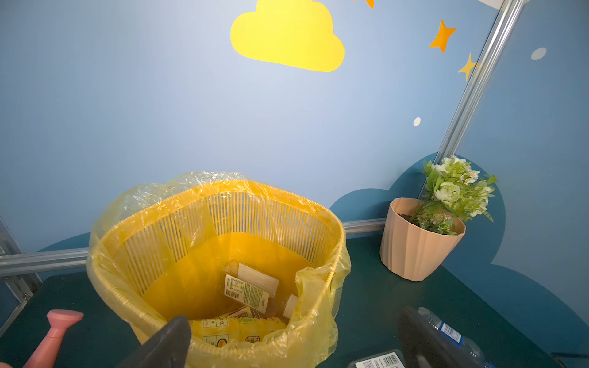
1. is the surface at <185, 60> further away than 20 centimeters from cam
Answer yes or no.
yes
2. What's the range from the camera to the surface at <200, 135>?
44.7 centimeters
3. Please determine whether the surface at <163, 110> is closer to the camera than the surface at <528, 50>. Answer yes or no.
yes
